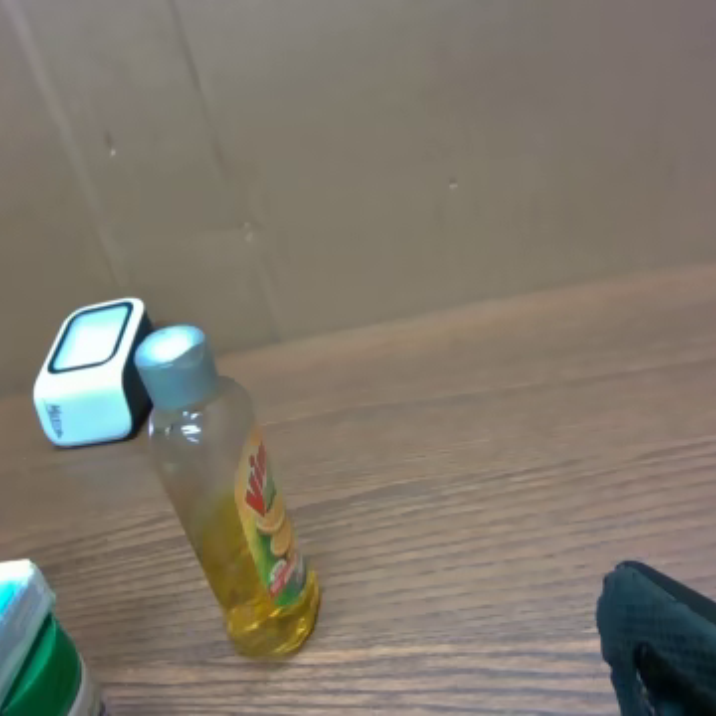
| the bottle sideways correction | Left: 3.7 cm |
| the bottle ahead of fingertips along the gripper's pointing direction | 16.0 cm |
